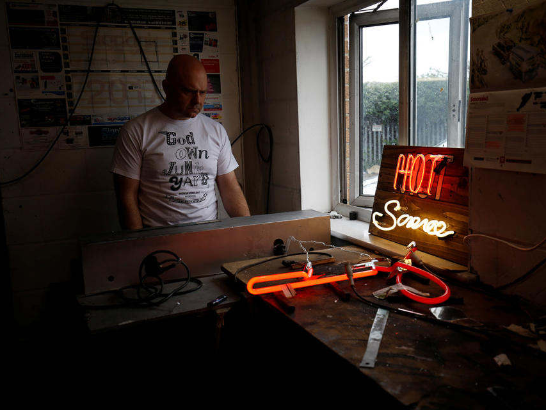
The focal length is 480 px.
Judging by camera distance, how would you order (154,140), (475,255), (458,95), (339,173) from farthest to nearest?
(339,173), (154,140), (458,95), (475,255)

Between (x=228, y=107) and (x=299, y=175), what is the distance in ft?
2.96

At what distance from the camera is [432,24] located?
85.7 inches

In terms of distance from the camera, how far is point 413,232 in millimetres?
2113

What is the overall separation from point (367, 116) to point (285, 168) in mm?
657

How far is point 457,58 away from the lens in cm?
203

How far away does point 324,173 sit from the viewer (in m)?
3.04

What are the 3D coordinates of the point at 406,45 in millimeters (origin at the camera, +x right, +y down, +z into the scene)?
(654, -781, 2327)

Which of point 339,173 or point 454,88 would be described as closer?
point 454,88

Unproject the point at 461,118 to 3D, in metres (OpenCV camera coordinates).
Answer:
(0.83, -0.38, 2.09)

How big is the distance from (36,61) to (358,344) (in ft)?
8.78

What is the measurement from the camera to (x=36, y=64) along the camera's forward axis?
295 centimetres

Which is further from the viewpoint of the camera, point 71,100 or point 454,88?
point 71,100

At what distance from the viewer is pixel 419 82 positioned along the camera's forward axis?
7.56ft

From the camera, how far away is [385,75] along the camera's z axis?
257 cm

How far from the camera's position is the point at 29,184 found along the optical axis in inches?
119

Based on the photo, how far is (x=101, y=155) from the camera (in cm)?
317

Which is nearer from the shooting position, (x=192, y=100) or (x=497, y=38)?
(x=497, y=38)

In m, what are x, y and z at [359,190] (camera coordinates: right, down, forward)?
(0.53, -0.09, 2.94)

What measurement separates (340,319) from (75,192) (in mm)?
2289

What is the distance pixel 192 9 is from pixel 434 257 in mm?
2388

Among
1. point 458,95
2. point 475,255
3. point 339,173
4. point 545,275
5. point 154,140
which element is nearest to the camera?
point 545,275

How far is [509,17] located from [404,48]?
0.90m
